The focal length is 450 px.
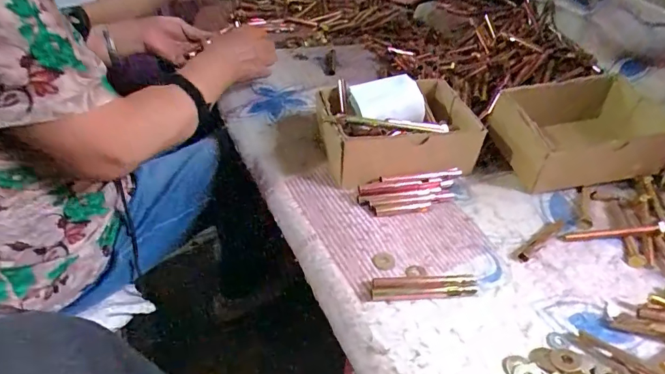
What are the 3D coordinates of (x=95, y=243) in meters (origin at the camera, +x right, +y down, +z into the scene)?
(-0.286, 0.069, 0.545)

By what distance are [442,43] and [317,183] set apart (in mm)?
438

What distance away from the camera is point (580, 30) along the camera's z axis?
2.681ft

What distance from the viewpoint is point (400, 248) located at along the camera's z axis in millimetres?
474

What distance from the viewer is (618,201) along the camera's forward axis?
1.793 ft

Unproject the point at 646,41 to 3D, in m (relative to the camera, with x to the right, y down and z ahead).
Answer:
(0.446, -0.205, 0.621)

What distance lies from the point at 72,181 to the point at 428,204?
0.41 metres

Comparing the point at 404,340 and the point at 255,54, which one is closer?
the point at 404,340

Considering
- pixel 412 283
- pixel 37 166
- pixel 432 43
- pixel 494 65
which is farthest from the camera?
pixel 432 43

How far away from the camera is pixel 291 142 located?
0.60 metres

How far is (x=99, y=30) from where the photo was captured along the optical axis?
0.70 m

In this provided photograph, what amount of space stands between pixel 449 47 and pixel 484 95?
0.16 m

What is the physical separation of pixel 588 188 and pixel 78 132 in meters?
0.58

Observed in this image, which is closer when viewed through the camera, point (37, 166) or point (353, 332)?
point (353, 332)

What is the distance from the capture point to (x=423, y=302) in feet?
1.39

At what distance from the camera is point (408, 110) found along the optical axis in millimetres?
561

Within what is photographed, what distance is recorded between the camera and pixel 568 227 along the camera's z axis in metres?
0.51

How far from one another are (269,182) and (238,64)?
198 mm

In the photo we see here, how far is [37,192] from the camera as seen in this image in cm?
49.2

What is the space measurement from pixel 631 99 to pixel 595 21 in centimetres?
24.7

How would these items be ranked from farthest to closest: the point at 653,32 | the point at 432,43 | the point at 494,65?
the point at 432,43, the point at 494,65, the point at 653,32

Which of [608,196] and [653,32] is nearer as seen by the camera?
[608,196]

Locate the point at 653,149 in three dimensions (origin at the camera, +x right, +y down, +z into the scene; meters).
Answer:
(0.380, -0.045, 0.519)
